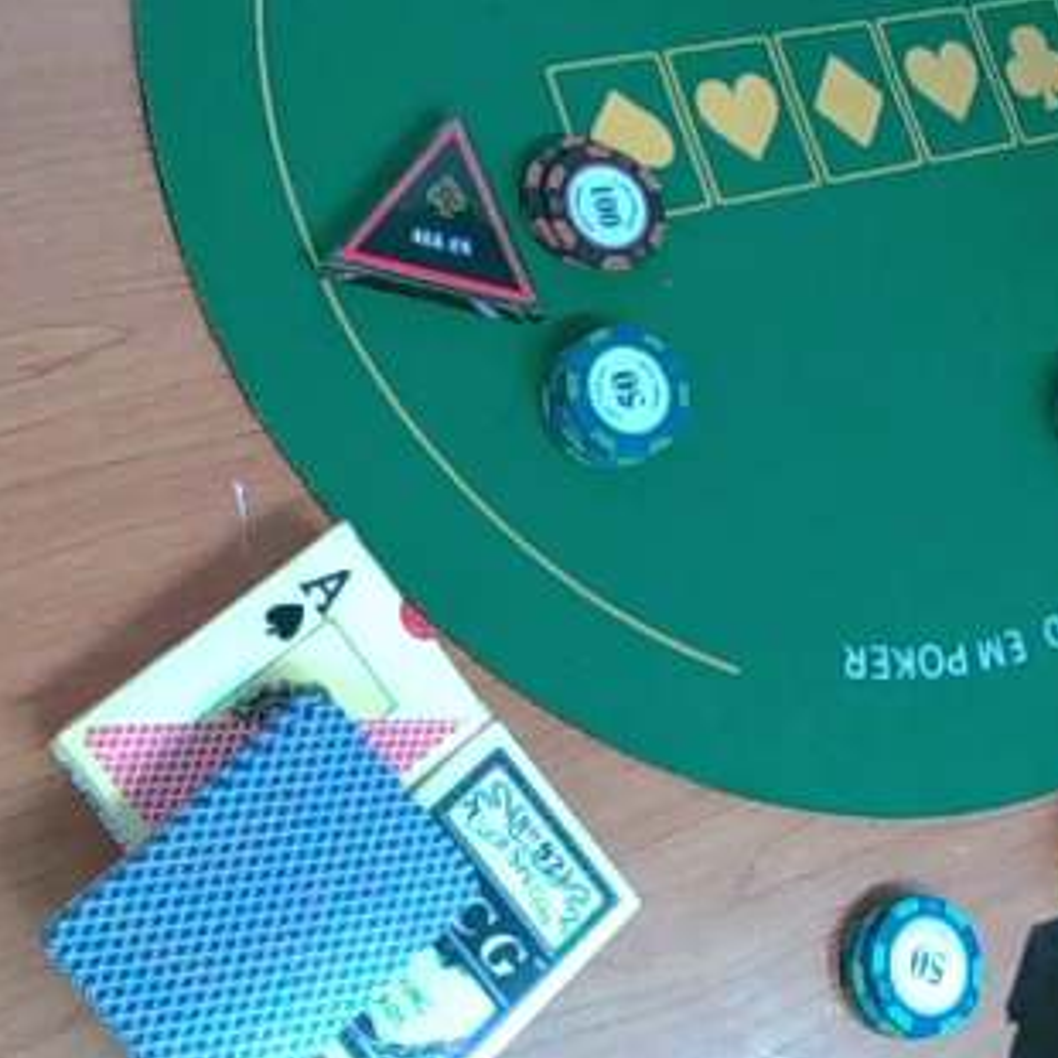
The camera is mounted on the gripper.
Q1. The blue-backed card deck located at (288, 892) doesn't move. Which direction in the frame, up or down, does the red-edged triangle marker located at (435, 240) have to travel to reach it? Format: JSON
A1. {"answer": "down"}

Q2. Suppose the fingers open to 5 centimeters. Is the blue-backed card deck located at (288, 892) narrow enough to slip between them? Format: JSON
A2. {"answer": false}

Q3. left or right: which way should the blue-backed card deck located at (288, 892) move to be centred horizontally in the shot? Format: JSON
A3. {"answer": "right"}

